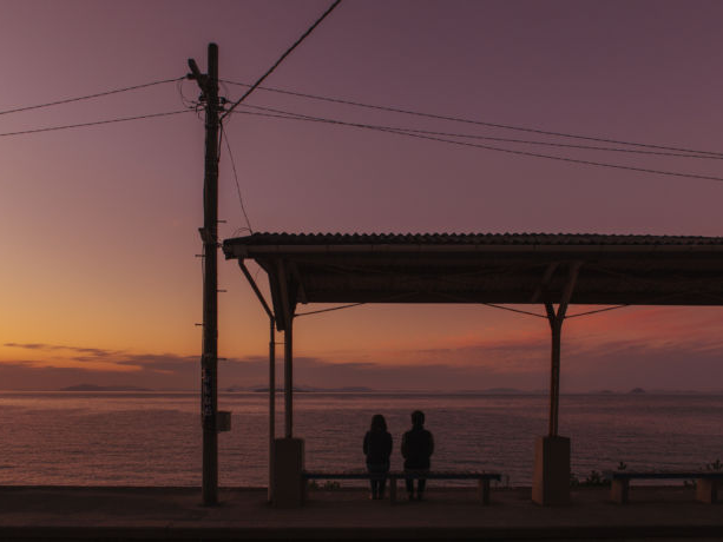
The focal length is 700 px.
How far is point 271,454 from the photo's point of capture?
10.6m

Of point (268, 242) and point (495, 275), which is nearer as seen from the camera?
point (268, 242)

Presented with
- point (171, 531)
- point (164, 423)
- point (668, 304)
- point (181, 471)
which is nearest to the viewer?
point (171, 531)

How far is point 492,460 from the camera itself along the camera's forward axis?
40053mm

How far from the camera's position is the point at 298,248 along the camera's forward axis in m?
9.63

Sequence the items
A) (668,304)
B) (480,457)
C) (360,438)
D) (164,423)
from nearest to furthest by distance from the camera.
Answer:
(668,304) → (480,457) → (360,438) → (164,423)

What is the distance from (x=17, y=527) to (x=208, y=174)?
5.54 metres

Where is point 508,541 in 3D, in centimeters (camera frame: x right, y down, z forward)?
(183, 336, 874)

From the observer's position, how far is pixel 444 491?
12228 mm

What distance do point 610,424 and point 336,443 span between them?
134 ft

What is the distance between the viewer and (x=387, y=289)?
12.6 meters

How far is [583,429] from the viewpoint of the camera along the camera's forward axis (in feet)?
232

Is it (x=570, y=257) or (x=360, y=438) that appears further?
(x=360, y=438)

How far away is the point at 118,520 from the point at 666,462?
3825cm

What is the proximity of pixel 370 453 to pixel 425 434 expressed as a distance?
986mm

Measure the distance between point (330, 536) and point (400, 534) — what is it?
2.83ft

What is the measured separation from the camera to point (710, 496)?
10857 mm

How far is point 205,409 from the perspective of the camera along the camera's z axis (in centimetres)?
1071

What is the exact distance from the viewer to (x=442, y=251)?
31.9 feet

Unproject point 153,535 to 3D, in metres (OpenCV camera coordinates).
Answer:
(-2.58, 3.29, 8.68)

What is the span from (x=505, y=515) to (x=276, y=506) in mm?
3260

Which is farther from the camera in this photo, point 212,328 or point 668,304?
point 668,304

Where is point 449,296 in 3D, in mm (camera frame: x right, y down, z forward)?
(1500, 430, 11924)
